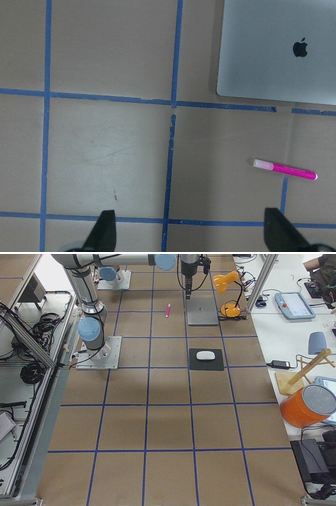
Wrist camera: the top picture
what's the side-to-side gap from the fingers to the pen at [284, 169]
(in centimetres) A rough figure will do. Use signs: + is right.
+22

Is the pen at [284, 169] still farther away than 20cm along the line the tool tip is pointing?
Yes

